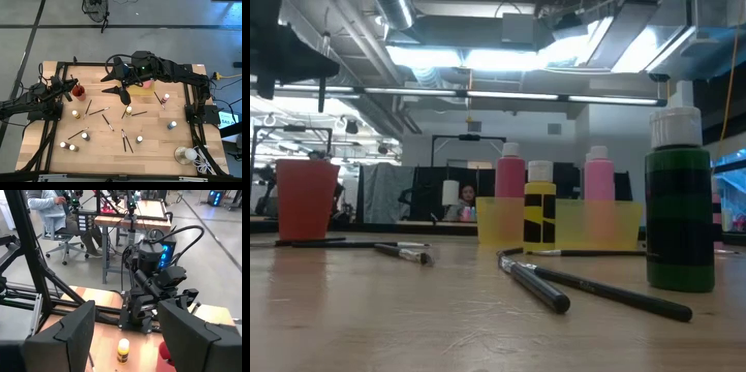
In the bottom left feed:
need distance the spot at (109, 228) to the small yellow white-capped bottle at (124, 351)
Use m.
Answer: 1.506 meters
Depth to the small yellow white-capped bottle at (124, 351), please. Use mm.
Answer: 480 millimeters
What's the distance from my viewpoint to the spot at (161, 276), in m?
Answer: 0.399 meters
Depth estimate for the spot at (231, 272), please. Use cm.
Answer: 256.1 centimeters
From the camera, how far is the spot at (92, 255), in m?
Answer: 2.661 meters
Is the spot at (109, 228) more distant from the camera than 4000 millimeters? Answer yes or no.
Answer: No
